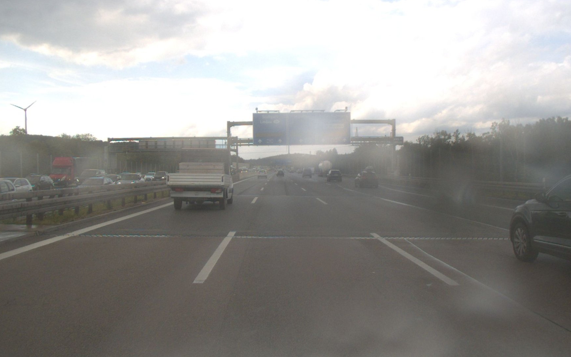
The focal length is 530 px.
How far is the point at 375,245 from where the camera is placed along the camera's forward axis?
35.3ft

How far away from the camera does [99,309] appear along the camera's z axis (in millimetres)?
5683

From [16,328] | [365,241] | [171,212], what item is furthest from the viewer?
[171,212]

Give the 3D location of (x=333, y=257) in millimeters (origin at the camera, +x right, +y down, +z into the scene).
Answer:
(811, 1278, 9062)

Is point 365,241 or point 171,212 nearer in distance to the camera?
point 365,241

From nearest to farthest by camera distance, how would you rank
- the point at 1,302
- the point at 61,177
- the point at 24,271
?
the point at 1,302 < the point at 24,271 < the point at 61,177

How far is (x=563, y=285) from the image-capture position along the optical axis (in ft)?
22.9

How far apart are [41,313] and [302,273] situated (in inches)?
138

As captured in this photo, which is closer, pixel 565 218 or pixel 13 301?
pixel 13 301

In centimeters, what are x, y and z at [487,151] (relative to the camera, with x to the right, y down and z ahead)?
(1676, -216, 4389)

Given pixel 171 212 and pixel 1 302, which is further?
pixel 171 212

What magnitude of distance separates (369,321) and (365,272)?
8.07 ft

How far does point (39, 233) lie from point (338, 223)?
7683 mm

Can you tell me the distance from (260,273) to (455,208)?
15603mm

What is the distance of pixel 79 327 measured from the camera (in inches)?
201

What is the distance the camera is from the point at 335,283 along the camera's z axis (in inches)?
277

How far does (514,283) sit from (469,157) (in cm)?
4303

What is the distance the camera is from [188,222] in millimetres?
14721

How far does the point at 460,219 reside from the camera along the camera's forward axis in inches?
647

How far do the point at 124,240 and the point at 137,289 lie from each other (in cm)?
465

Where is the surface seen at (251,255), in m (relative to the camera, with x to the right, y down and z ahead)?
(-0.58, 1.27, 9.24)

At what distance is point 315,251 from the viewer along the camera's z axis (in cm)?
983

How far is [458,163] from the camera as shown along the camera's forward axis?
5070cm
